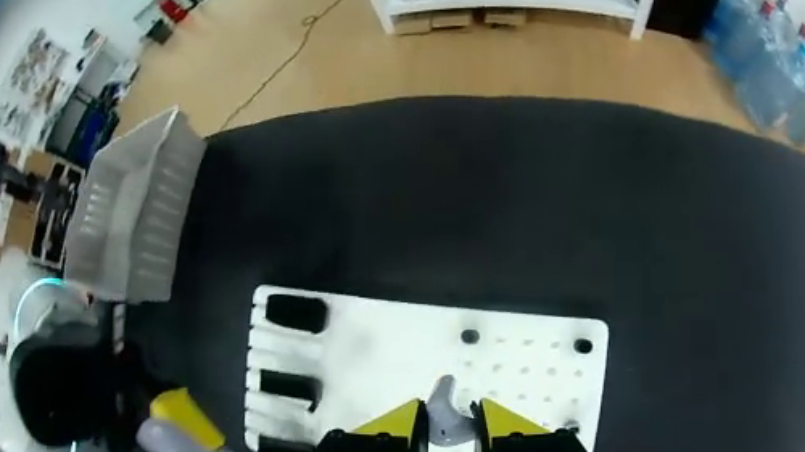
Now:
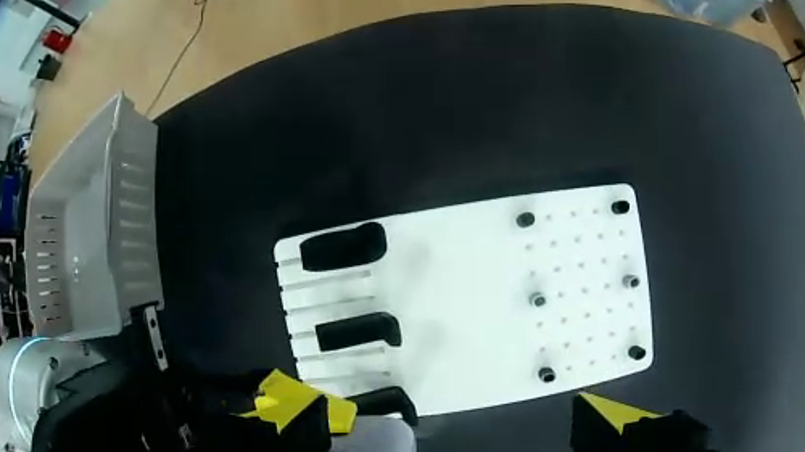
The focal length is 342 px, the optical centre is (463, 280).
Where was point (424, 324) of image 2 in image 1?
[349, 401]
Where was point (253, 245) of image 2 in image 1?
[242, 280]
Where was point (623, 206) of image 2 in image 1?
[586, 346]
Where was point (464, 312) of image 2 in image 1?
[388, 406]
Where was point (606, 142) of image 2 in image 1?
[591, 269]
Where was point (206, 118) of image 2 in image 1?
[243, 151]
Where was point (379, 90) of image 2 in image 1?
[379, 171]
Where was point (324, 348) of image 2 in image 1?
[263, 389]
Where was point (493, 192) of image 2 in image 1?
[450, 299]
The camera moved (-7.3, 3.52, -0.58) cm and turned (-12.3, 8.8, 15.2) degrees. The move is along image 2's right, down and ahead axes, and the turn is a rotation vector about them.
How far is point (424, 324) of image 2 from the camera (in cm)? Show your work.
Match in image 1: (349, 401)
Lens distortion: too large to triangulate
Depth ≈ 24.9 cm
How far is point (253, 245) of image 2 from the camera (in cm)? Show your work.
Match in image 1: (242, 280)
Lens distortion: too large to triangulate
Depth ≈ 25.1 cm
